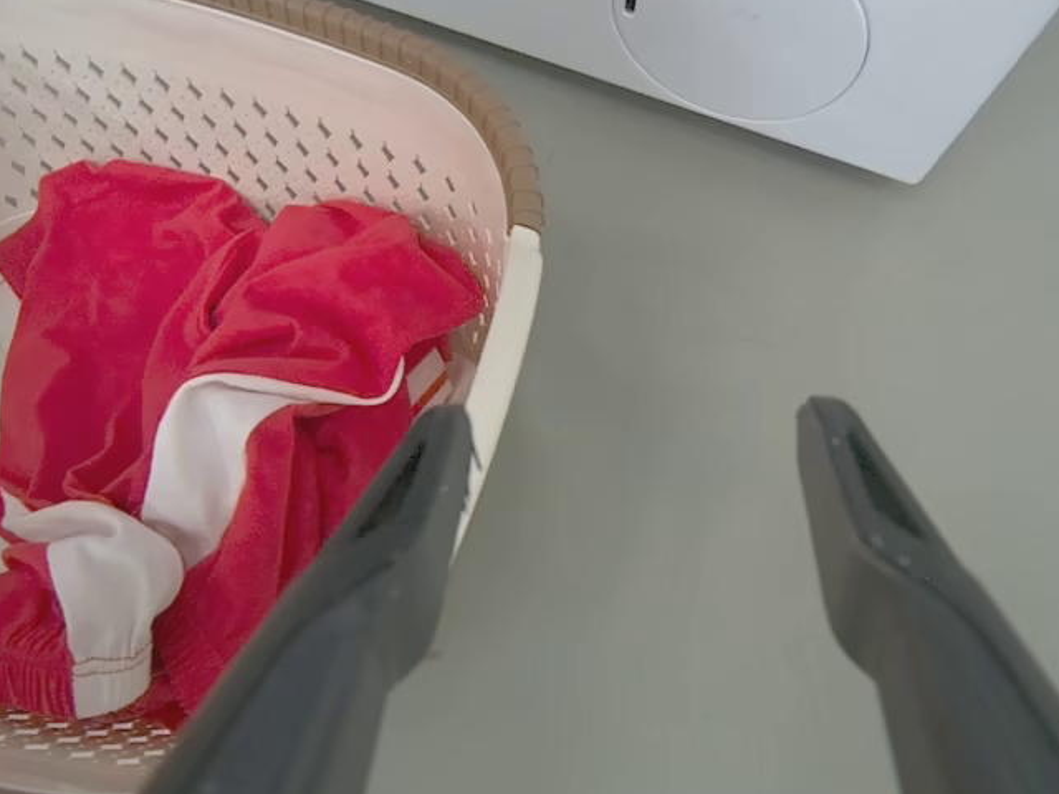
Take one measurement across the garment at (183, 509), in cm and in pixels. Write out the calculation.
Actual span ≈ 18.9 cm
Edge pixels: (147, 714), (239, 197)
Span in pixels = √((239 − 147)² + (714 − 197)²) = 525 px
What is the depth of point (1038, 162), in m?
0.43
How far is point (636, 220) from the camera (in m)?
0.40
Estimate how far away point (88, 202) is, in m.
0.34
